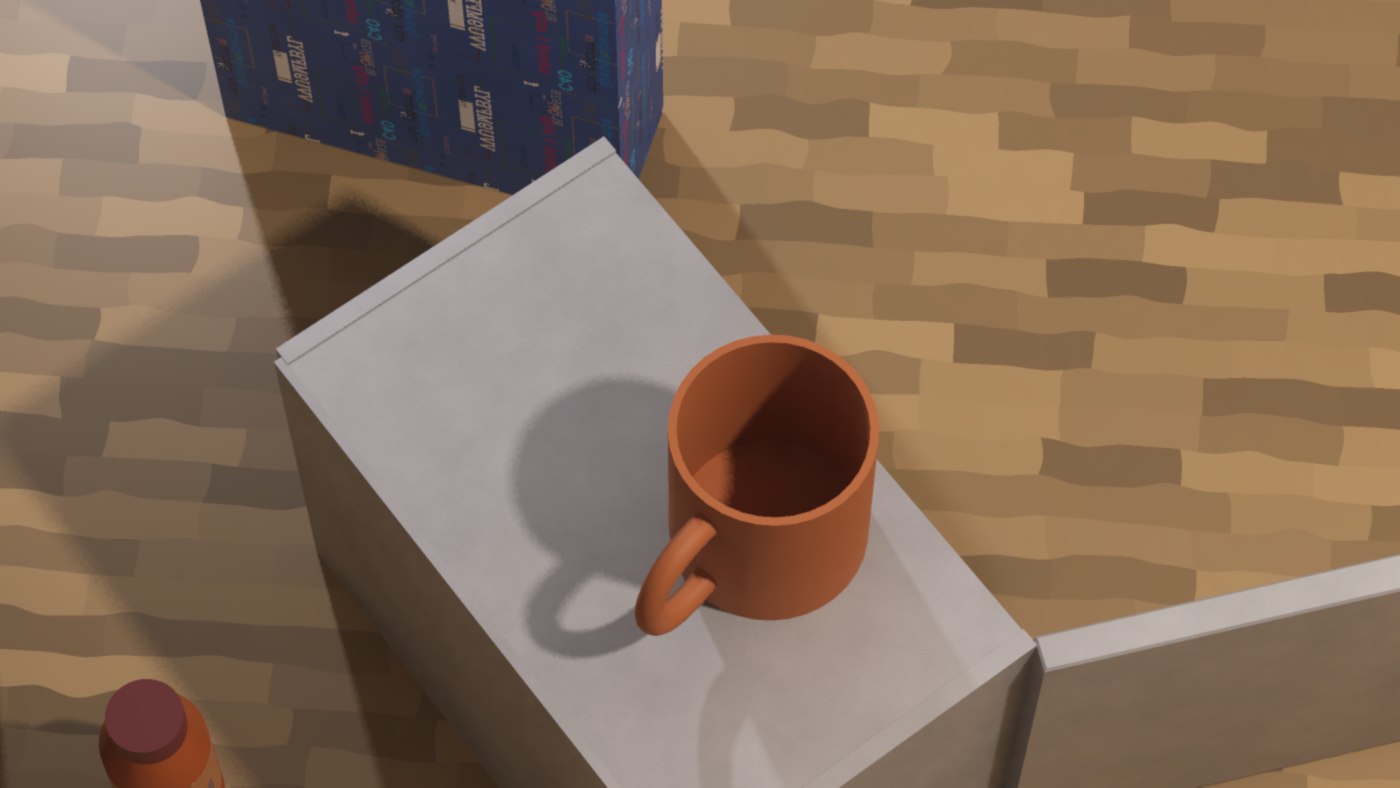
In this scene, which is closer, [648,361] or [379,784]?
[648,361]

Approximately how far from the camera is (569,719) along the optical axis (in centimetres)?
132.7

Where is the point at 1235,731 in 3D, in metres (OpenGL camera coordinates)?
(0.207, -0.131, -1.447)

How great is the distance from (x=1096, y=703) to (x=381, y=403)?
0.29 meters

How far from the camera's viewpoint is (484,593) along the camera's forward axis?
53.06 inches

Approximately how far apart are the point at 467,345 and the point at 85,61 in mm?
342

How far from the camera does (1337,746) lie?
58.86 inches

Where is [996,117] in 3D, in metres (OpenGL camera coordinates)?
(0.130, 0.121, -1.638)

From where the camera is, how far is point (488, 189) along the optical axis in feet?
5.32

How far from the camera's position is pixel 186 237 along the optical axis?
1.61 metres

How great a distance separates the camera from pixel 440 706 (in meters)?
1.51

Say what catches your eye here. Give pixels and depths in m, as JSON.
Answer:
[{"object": "bottle", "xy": [156, 740], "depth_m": 1.417}]

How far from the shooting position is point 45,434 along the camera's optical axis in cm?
156.9

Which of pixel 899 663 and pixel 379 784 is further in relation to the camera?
pixel 379 784

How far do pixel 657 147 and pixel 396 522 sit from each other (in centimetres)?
32.0

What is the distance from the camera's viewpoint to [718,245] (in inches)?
63.36

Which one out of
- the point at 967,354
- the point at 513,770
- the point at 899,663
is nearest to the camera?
the point at 899,663

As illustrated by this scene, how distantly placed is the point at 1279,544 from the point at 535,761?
344 mm
